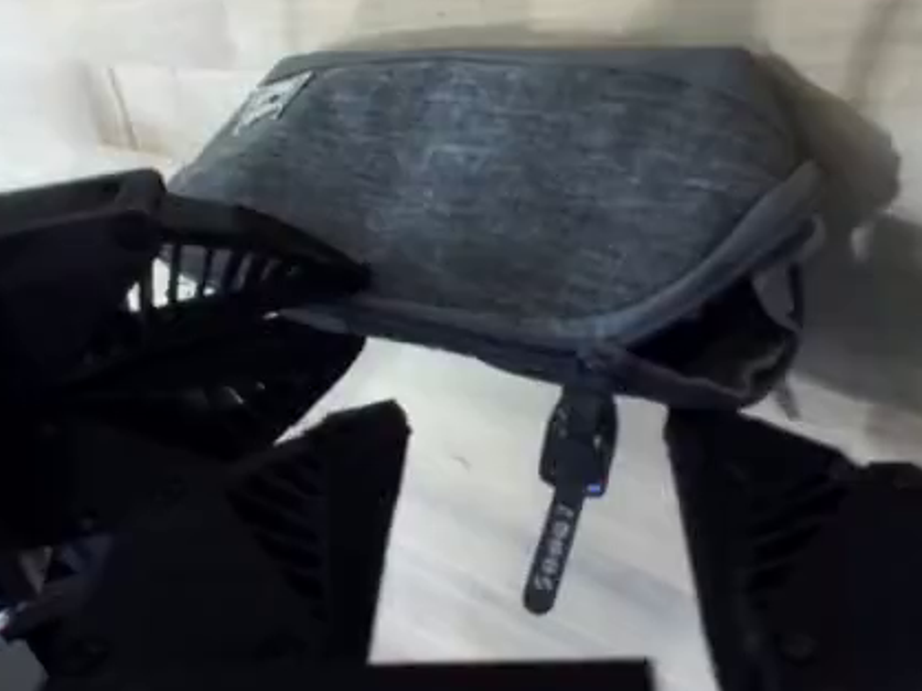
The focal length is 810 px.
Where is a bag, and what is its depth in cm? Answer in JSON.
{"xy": [561, 190], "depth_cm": 19.9}
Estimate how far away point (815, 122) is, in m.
0.210
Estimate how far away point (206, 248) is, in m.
0.204
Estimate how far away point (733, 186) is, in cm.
18.1
